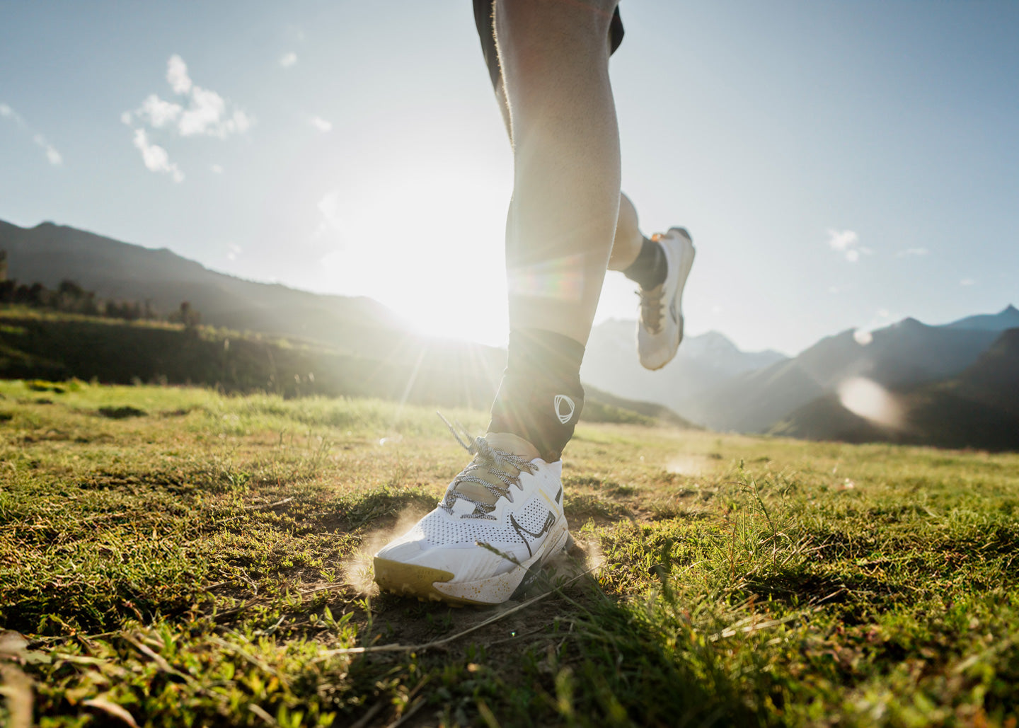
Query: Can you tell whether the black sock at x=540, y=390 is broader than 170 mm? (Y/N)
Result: N.
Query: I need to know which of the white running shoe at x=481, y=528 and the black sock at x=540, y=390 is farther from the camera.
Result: The black sock.
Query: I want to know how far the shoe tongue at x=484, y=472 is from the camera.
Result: About 508 mm.
